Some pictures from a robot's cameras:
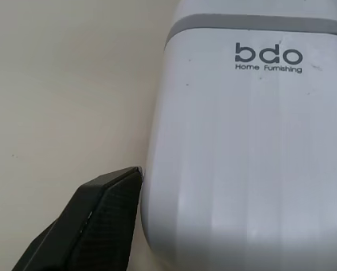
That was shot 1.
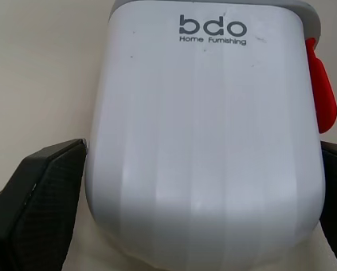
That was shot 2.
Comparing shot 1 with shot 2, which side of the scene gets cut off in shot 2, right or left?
left
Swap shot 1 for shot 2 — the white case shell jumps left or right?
left
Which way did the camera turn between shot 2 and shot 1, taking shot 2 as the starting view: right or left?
left
